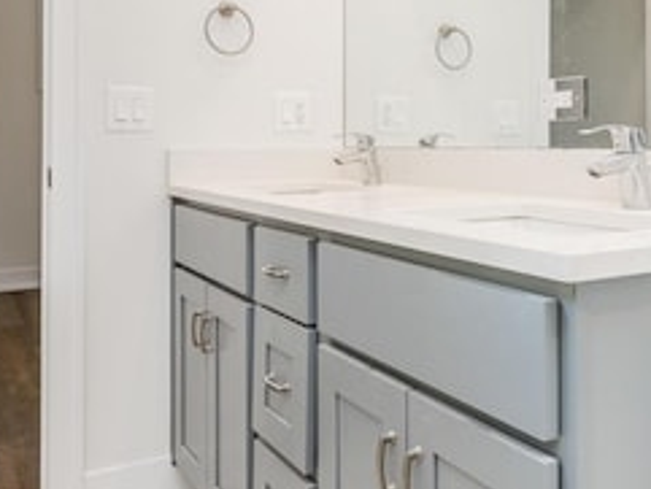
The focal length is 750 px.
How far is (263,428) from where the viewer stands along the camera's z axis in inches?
59.0

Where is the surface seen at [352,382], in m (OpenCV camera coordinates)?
(0.05, 0.20, 1.17)

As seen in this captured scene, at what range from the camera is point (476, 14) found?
174 centimetres

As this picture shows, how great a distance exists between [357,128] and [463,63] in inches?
16.9

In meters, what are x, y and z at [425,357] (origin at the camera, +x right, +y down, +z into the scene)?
(0.13, 0.14, 0.99)

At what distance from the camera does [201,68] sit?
1.99 metres

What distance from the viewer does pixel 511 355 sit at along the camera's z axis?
2.74 feet

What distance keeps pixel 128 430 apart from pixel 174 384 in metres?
0.15

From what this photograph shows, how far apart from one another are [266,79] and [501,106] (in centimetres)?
71

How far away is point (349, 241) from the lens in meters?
1.18

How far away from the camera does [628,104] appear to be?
1.35 metres

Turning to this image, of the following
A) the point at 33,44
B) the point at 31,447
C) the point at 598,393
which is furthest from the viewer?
the point at 33,44

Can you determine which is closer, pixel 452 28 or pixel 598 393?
pixel 598 393

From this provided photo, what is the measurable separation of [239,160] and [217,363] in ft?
1.87

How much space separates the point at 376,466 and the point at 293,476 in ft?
1.04

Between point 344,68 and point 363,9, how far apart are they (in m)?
0.18

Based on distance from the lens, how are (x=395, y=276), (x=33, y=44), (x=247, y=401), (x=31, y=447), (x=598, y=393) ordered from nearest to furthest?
(x=598, y=393)
(x=395, y=276)
(x=247, y=401)
(x=31, y=447)
(x=33, y=44)

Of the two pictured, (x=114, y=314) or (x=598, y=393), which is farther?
(x=114, y=314)

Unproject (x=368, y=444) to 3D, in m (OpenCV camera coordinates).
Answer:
(0.07, 0.28, 1.14)

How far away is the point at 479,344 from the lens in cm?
89

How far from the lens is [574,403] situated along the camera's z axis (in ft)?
2.59

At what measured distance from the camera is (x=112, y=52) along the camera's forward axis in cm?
188

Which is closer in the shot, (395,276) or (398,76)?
(395,276)
